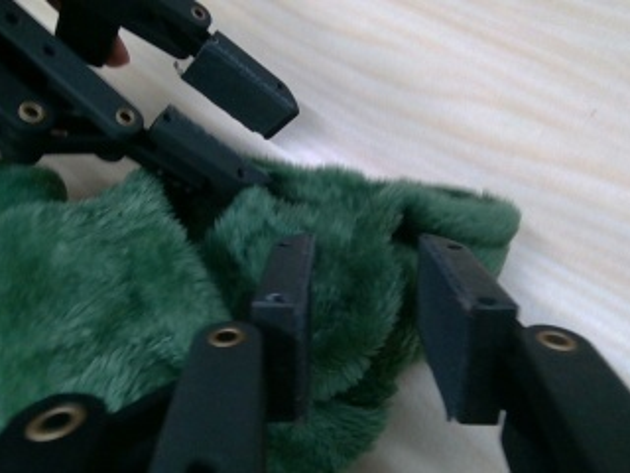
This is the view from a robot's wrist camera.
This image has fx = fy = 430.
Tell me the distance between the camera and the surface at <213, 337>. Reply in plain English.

6.8 centimeters from the camera.

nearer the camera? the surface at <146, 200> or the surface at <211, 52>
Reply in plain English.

Should be the surface at <146, 200>.

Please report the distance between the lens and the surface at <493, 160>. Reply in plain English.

Maybe 17.3 centimeters.

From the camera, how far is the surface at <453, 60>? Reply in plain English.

The surface at <453, 60> sits about 19.7 centimeters away.

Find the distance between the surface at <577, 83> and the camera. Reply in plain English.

The surface at <577, 83> sits about 18.2 centimeters away.

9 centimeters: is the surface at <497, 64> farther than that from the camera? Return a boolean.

true

